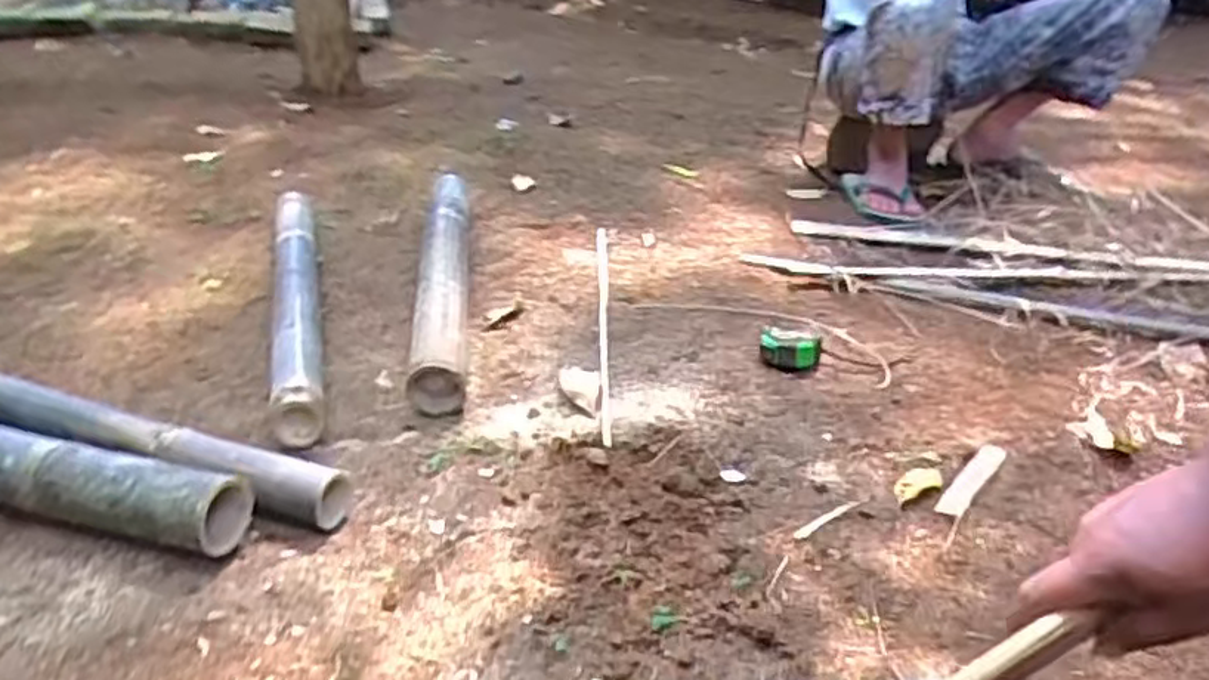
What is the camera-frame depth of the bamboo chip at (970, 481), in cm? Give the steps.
Edge pixels: (997, 445), (943, 514)
Physical span parallel to the image plane ≈ 9.2 cm
Span in pixels = sqrt((997 - 943)^2 + (514 - 445)^2) = 88 px
Focal length ≈ 900 px
Distance from the camera = focal length * physical span / span in pixels = 900 * 9.2 / 88 = 94.1 cm
